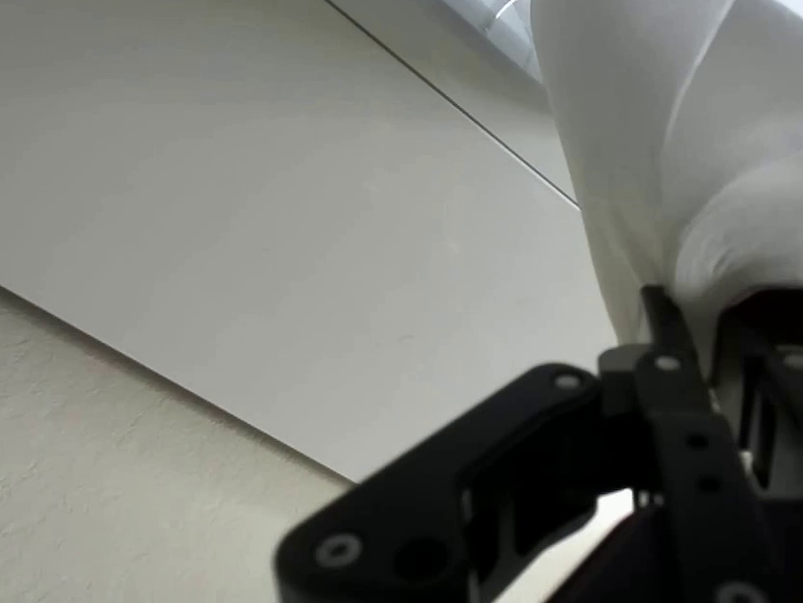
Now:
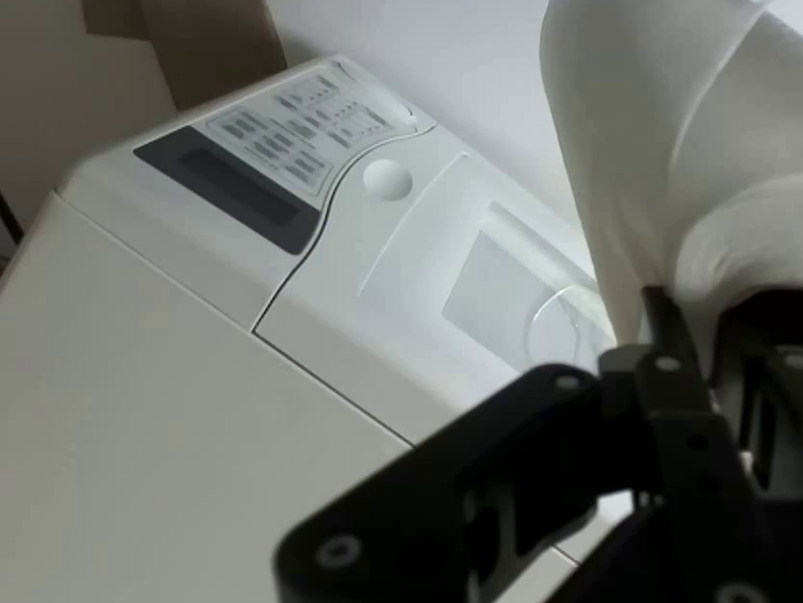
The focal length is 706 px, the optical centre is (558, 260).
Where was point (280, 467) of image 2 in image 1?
[235, 49]
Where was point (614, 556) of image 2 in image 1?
on the gripper
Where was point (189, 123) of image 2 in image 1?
out of view
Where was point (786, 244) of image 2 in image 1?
moved
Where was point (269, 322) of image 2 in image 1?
out of view
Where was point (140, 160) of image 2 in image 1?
out of view
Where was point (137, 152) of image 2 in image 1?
out of view
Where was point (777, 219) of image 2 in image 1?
moved
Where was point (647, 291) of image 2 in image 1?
on the gripper
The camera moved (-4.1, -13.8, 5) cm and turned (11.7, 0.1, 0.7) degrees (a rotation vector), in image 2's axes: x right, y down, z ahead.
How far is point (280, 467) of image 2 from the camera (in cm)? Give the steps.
In image 1: (235, 49)
Lens distortion: small
Corrected for the turn = (235, 49) rotated by (-11.7, -0.1, -0.7) degrees = (244, 203)
Disparity in y = 203 - 467 = -264 px
Pixels from centre = 203 - 260 = -57 px
Depth = (focal length × move down - pixels from centre × move ahead) / disparity = (706 × (-13.8) - (-57) × 5) / (-264) = (-9742.8 - (-285)) / (-264) = -9457.8 / (-264) = 35.8 cm
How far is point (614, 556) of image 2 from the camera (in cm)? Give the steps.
In image 1: it moves with the camera, so can't triangulate
Depth ≈ 8.6 cm
